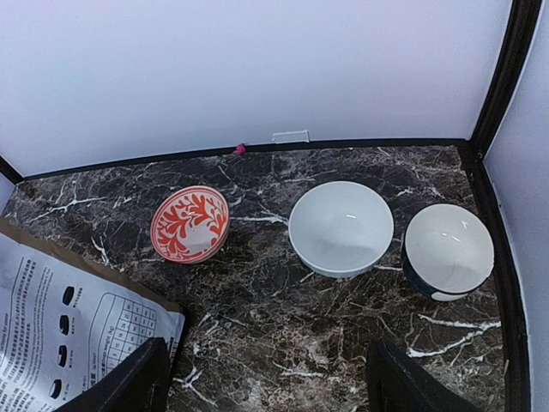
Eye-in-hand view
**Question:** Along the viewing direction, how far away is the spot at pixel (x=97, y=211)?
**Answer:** about 507 mm

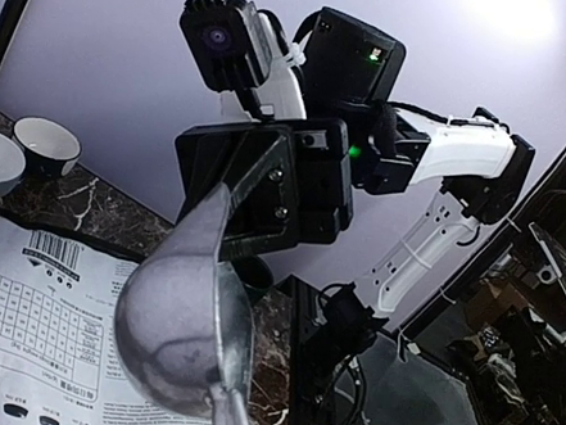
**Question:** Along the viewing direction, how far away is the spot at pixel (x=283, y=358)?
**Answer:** about 650 mm

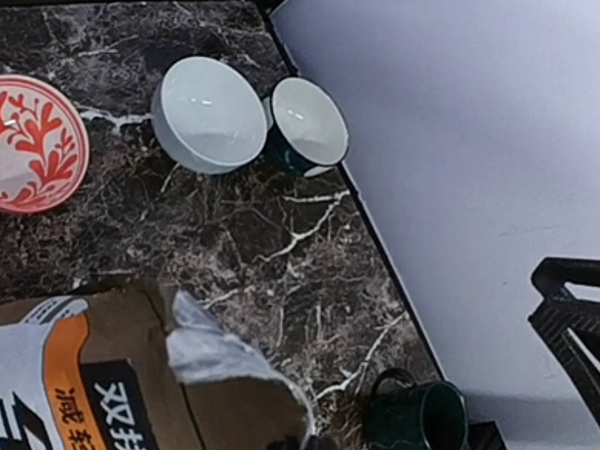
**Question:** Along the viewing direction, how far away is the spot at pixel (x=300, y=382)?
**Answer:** about 527 mm

